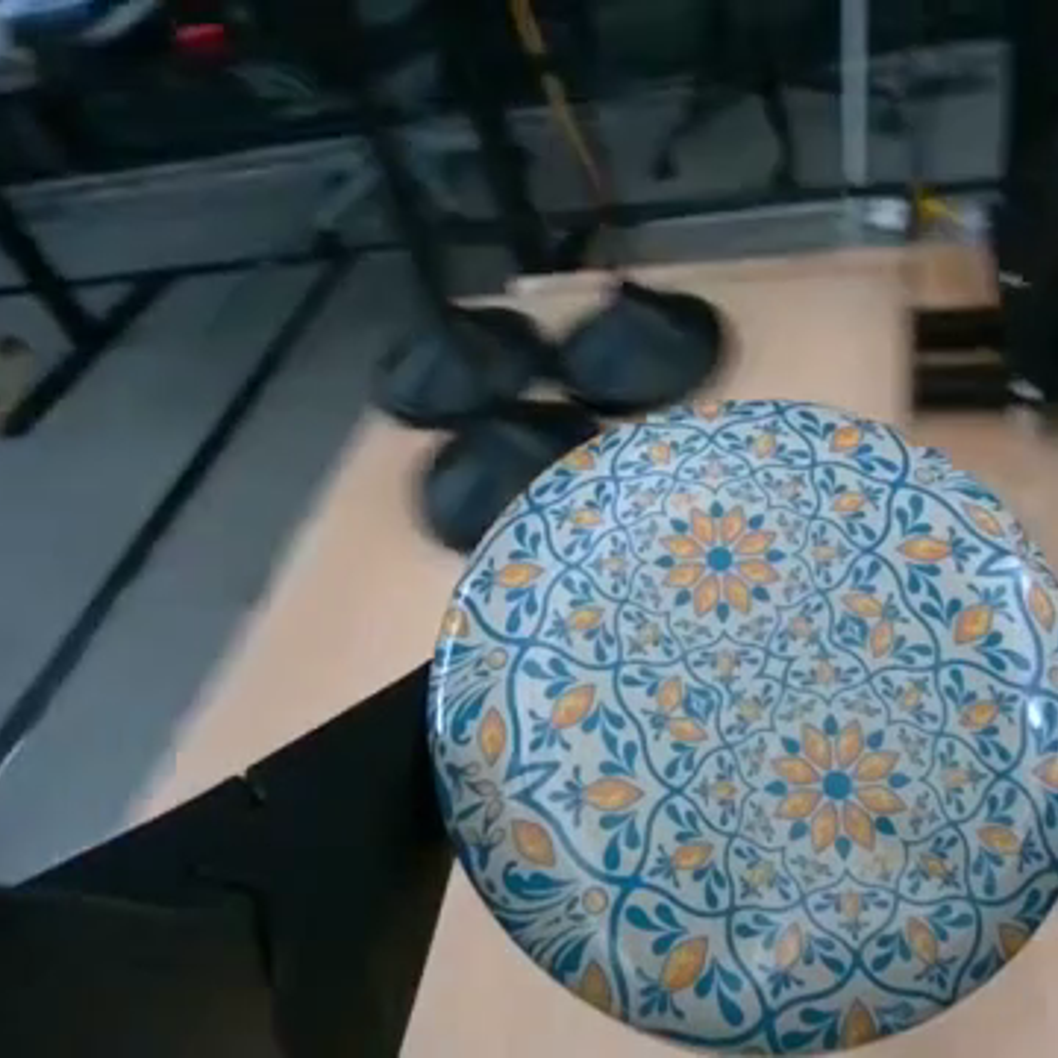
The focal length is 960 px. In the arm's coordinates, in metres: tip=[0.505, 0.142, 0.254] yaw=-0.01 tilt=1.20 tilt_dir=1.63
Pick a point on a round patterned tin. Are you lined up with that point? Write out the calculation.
Round patterned tin: pixel (771, 706)
Spot straight below the gripper: (743, 704)
Offset right in the image ≈ 0.003 m
Offset up in the image ≈ -0.016 m
Image right, in the arm's axes = (cos(yaw), sin(yaw)) = (cos(-0.01), sin(-0.01)) = (1.000, -0.010)
Image up, in the arm's axes = (-sin(yaw), cos(yaw)) = (0.010, 1.000)
Move = offset right × image right + offset up × image up = 0.003 × (1.000, -0.010) + (-0.016) × (0.010, 1.000) = (0.003, -0.016) m
Target = tip + move = (0.505, 0.142) + (0.003, -0.016) = (0.508, 0.126) m
Length of the move = √(0.003² + (-0.016)²) = 0.016 m
Lined up (within 0.02 m)? 0.016 < 0.02, so yes
